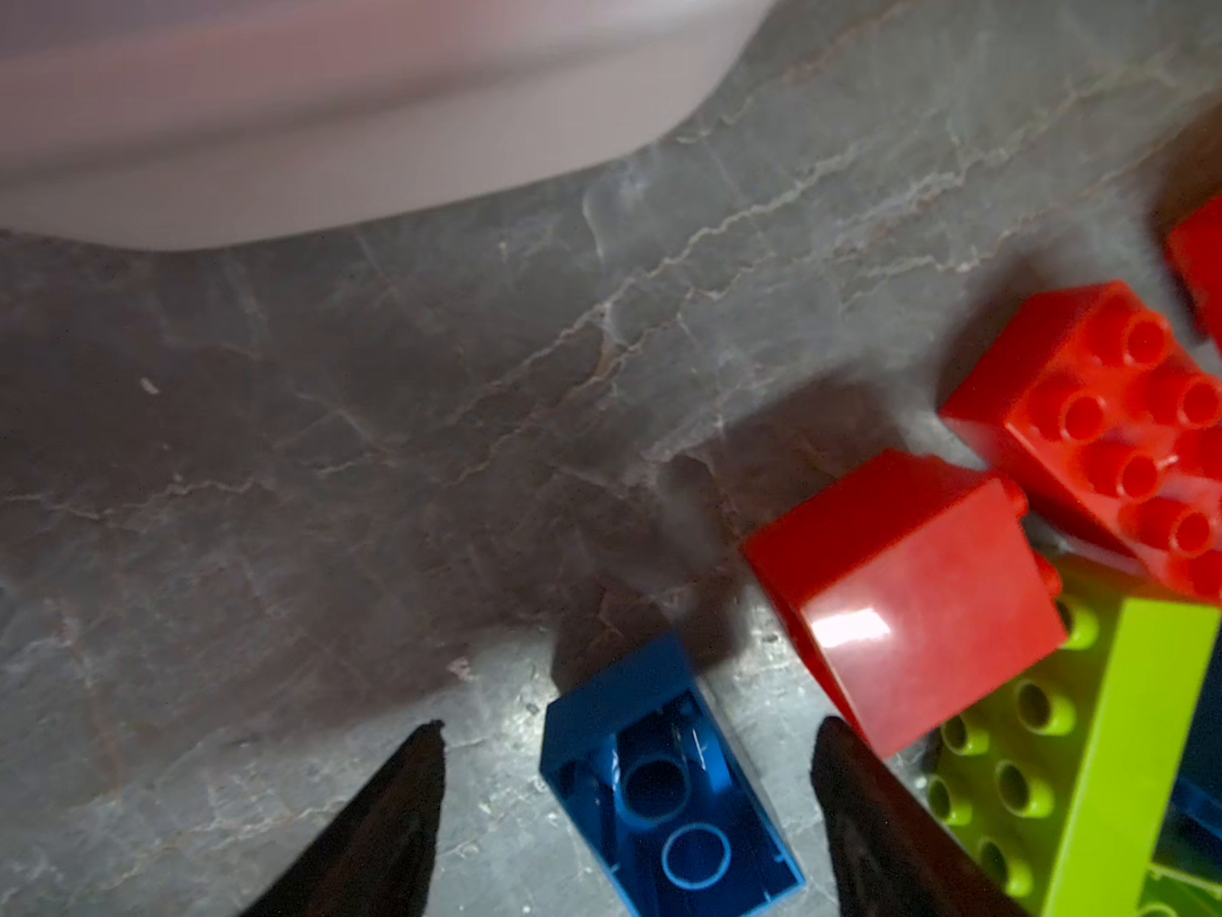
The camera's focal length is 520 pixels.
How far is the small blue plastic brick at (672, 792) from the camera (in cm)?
9.5
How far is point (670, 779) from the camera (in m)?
0.099
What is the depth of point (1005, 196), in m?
0.107
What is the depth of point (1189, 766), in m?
0.109
